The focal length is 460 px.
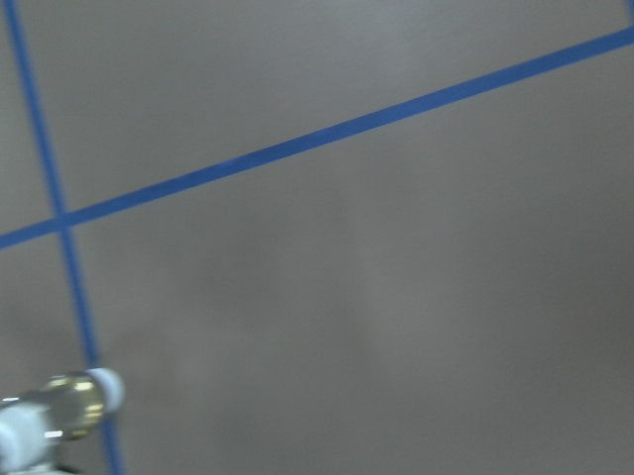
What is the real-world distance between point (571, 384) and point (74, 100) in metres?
0.38

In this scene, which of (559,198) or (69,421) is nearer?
(69,421)

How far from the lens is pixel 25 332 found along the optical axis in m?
0.33

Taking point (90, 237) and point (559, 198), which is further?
point (90, 237)

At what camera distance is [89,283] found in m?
0.32

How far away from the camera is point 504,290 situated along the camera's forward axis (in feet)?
0.94

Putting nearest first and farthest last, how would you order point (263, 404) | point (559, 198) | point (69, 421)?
point (69, 421) < point (559, 198) < point (263, 404)

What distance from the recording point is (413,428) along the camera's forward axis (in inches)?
11.58

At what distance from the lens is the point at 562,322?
283 mm

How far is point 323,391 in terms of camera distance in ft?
0.99

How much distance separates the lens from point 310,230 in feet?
0.99

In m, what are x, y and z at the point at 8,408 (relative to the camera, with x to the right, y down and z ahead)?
(-0.155, 0.087, 0.228)

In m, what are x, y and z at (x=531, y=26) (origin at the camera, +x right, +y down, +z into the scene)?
(0.134, -0.132, 0.285)

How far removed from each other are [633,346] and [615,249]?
60mm

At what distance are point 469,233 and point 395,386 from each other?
0.11m

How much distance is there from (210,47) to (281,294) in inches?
6.91

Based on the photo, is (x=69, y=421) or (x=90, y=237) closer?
(x=69, y=421)

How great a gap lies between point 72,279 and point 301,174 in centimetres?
18.1

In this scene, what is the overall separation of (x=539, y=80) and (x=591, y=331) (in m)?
0.16

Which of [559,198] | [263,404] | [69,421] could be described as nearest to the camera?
[69,421]

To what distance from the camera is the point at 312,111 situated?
302 millimetres

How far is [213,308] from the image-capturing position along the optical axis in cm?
31.2

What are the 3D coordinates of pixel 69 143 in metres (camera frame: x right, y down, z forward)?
(-0.177, -0.066, 0.326)
